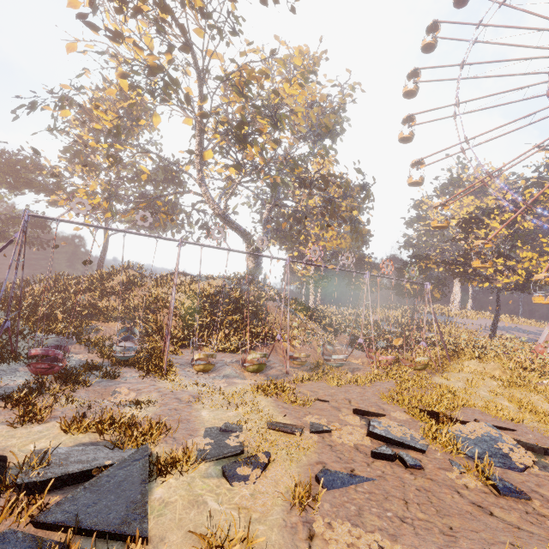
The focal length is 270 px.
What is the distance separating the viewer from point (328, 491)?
5.80 m

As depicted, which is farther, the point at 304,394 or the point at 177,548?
the point at 304,394

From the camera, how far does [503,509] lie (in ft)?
19.3

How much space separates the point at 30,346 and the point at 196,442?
39.5 feet

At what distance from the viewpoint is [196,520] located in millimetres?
4750

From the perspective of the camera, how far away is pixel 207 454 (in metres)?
6.30

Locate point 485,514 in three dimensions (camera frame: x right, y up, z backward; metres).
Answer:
(4.36, -4.94, -5.66)

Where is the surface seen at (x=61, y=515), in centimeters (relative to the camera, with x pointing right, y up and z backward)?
(-332, -375, -428)

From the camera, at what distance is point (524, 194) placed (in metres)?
31.7

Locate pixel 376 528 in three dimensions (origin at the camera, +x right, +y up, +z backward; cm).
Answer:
(185, -463, -500)

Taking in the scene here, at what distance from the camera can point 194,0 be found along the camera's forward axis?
1548 centimetres

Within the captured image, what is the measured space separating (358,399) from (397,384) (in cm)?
313

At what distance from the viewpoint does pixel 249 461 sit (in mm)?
6230

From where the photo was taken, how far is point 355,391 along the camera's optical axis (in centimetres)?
1265

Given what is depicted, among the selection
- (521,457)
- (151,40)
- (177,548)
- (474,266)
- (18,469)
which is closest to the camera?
(177,548)

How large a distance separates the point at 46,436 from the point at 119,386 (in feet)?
13.1

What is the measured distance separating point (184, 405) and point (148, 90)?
20.5m

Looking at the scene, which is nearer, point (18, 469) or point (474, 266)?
point (18, 469)

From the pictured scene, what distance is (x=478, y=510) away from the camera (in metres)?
5.75

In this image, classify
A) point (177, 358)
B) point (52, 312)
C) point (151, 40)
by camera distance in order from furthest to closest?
point (52, 312) > point (151, 40) > point (177, 358)

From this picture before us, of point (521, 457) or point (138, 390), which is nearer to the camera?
point (521, 457)

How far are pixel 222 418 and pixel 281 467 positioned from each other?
2840mm

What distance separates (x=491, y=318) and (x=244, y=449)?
71.5m
